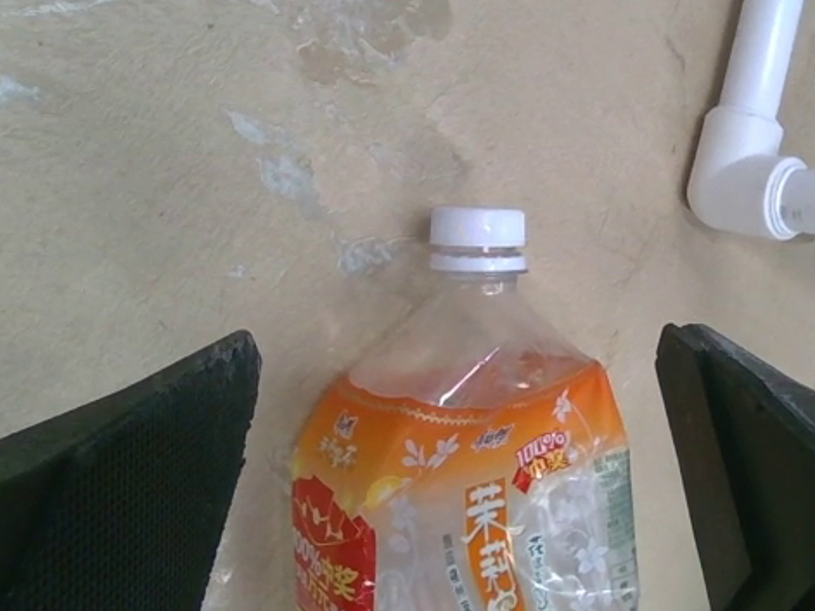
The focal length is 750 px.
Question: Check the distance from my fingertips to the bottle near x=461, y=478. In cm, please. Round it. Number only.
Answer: 8

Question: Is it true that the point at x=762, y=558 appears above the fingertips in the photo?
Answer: no

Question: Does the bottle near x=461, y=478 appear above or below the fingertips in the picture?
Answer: below

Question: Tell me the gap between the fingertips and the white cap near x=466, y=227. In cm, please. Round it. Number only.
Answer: 8

